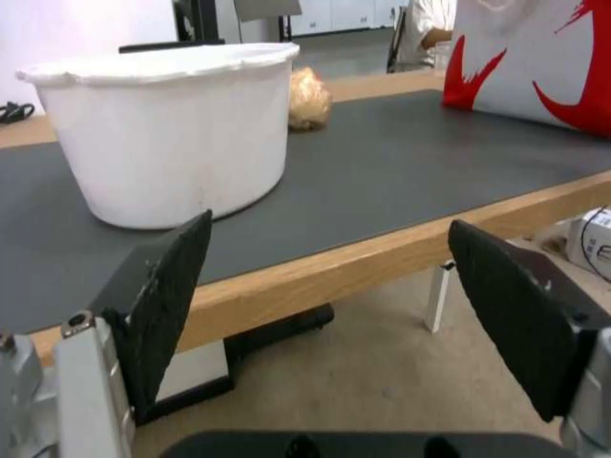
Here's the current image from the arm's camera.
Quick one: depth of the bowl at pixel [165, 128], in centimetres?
21.5 cm
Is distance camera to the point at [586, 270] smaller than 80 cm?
No
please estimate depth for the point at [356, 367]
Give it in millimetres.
1126 mm
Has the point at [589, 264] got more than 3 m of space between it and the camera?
No
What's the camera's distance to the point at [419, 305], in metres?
1.347 m
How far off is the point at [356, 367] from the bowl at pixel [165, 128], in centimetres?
104.7 cm
